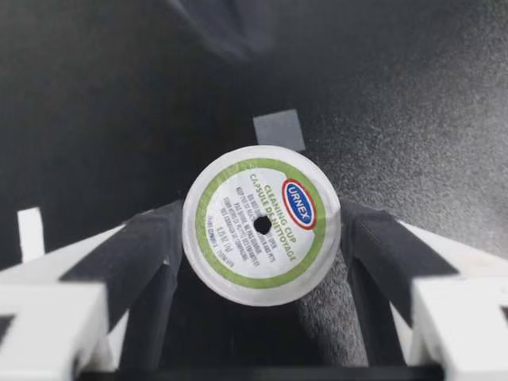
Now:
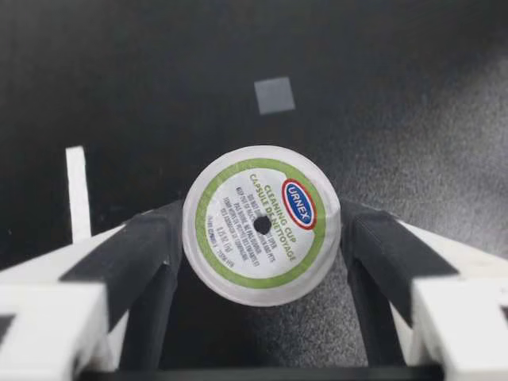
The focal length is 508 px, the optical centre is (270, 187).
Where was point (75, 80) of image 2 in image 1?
[26, 121]
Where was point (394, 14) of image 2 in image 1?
[430, 21]
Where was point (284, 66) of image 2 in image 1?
[290, 94]
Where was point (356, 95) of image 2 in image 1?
[384, 130]
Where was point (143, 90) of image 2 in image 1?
[112, 131]
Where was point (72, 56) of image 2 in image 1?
[22, 89]
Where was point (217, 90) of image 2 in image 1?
[206, 129]
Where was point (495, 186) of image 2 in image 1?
out of view
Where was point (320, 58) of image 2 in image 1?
[336, 82]
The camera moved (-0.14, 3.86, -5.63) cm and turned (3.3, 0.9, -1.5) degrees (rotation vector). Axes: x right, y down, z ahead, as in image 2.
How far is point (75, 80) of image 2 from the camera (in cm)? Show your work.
Same point in image 1: (26, 121)
Lens distortion: small
With the camera's turn undone = (26, 121) rotated by (-3.3, -0.9, 1.5) degrees = (19, 144)
Disparity in y = 144 - 80 = 64 px
Pixels from centre = 144 - 187 = -43 px
Depth = (focal length * move down - pixels from centre * move ahead) / disparity = (508 * 3.86 - (-43) * (-5.63)) / 64 = (1960.88 - 242.09) / 64 = 1718.79 / 64 = 26.9 cm
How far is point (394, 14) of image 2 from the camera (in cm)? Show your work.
Same point in image 1: (430, 21)
Lens distortion: small
With the camera's turn undone = (430, 21) rotated by (-3.3, -0.9, 1.5) degrees = (423, 58)
Disparity in y = 58 - 14 = 44 px
Pixels from centre = 58 - 187 = -129 px
Depth = (focal length * move down - pixels from centre * move ahead) / disparity = (508 * 3.86 - (-129) * (-5.63)) / 44 = (1960.88 - 726.27) / 44 = 1234.61 / 44 = 28.1 cm
